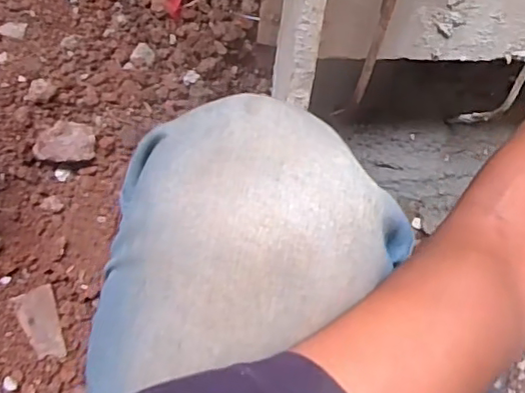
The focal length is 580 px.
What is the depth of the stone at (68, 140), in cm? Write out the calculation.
Edges: (34, 144), (96, 143)
Actual span: about 6.5 cm
Apparent span = sqrt((96 - 34)^2 + (144 - 143)^2) = 62 px
Depth = focal length * actual span / apparent span = 580 * 6.5 / 62 = 60.8 cm
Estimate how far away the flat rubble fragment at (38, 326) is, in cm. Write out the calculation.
Edges: (36, 287), (59, 360)
Actual span: about 7.8 cm
Apparent span = sqrt((59 - 36)^2 + (360 - 287)^2) = 77 px
Depth = focal length * actual span / apparent span = 580 * 7.8 / 77 = 58.8 cm
